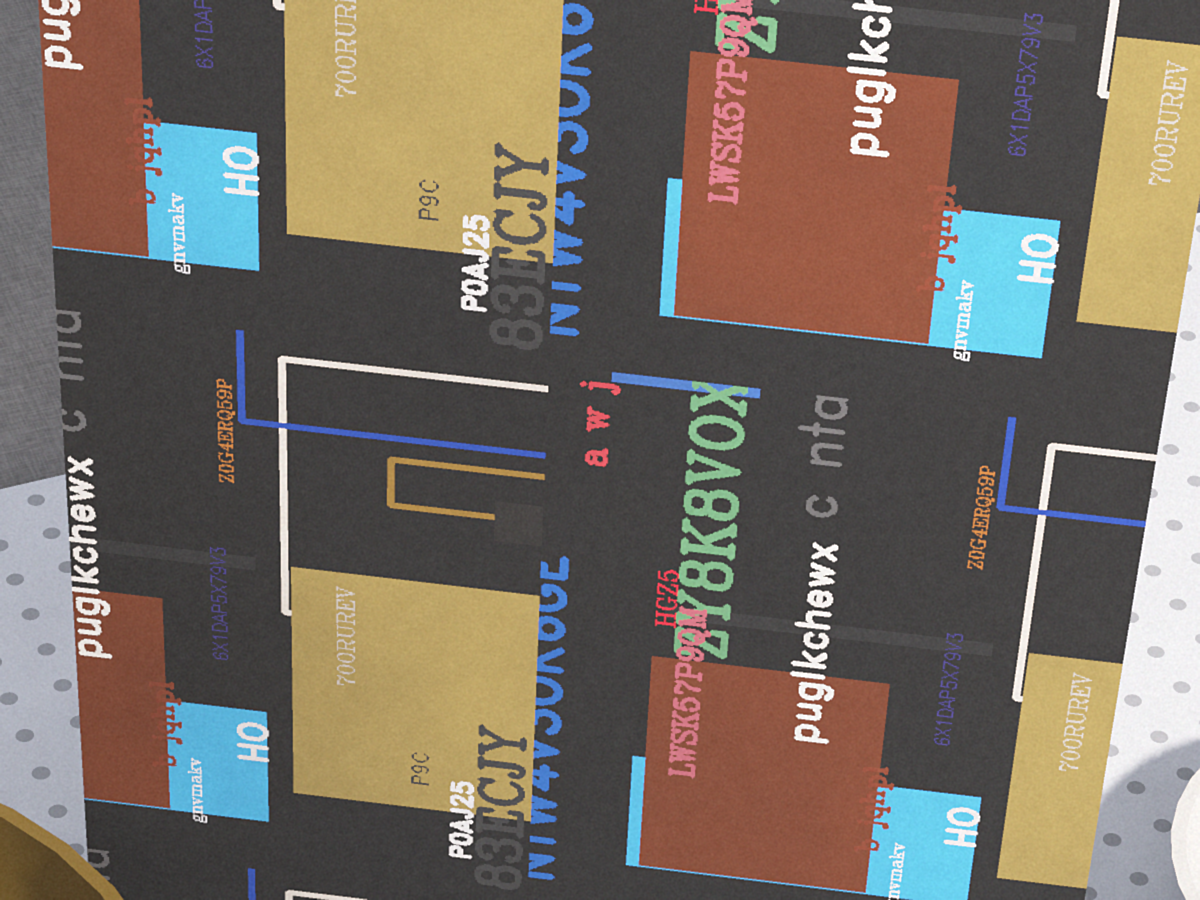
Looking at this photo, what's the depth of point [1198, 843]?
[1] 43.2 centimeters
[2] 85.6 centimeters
[2]
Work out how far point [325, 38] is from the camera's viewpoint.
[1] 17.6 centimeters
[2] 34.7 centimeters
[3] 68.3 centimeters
[3]
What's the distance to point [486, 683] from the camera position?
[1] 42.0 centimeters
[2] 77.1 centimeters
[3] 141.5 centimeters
[2]
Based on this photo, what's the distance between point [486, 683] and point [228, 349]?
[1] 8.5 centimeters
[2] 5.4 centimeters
[1]
